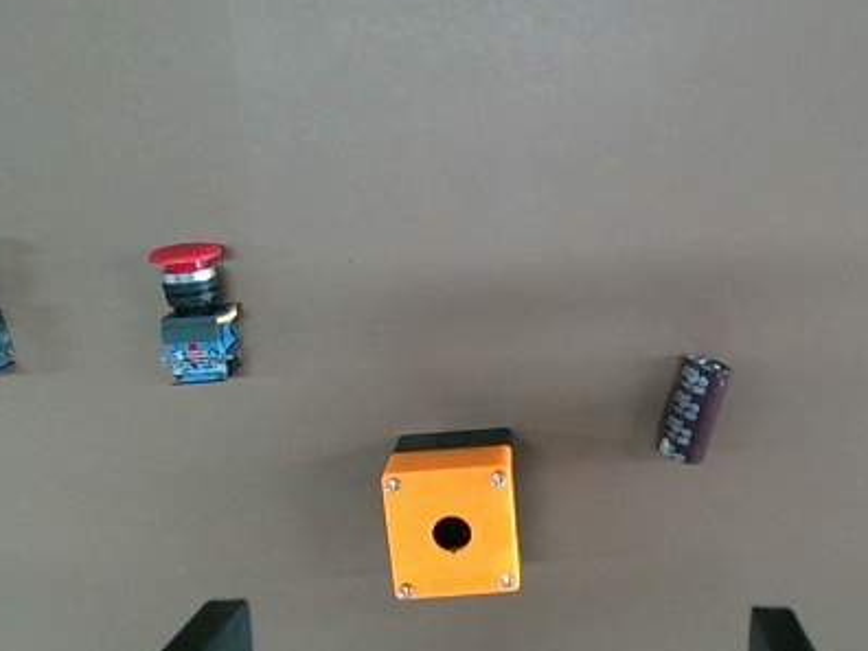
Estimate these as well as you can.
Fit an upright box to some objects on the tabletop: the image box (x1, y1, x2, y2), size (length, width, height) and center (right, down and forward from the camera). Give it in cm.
orange box: [381, 430, 522, 601]; [8.3, 7.2, 6.5]; [1.4, 10.7, 51.3] cm
red push button: [149, 241, 224, 274]; [3.6, 1.4, 3.0]; [-13.7, -4.1, 51.0] cm
black cylindrical capacitor: [658, 355, 732, 465]; [6.4, 2.8, 2.9]; [15.6, 4.9, 50.2] cm

